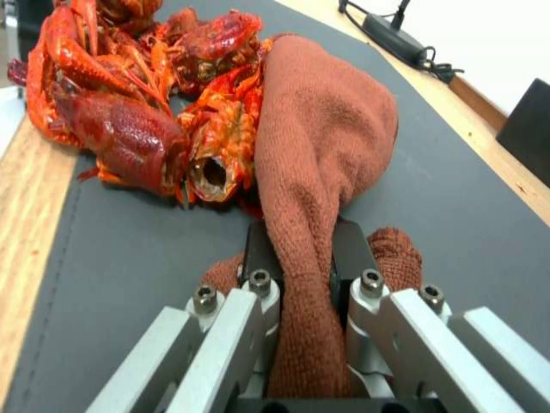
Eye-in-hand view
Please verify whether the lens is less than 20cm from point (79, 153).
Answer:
Yep
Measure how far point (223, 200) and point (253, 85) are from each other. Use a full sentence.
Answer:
From point (223, 200) to point (253, 85) it is 6cm.
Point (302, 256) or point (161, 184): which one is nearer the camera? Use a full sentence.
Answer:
Checking point (302, 256) against point (161, 184), the one with less depth is point (302, 256).
